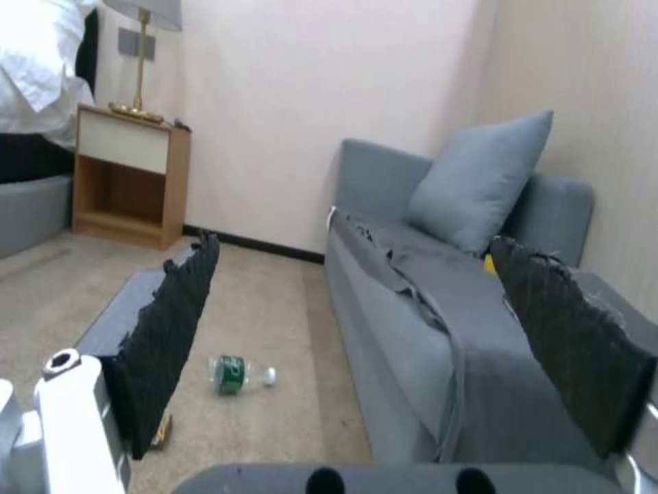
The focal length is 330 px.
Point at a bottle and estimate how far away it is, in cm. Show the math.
Position in the image: (234, 374)
Opposite edges: (210, 374), (275, 374)
Apparent span = 275 - 210 = 65 px
Actual span ≈ 16.4 cm
Depth = focal length × actual span / apparent span = 330 × 16.4 / 65 = 83.3 cm
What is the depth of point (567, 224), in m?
1.12
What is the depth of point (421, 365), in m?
0.53
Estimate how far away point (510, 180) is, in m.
1.20
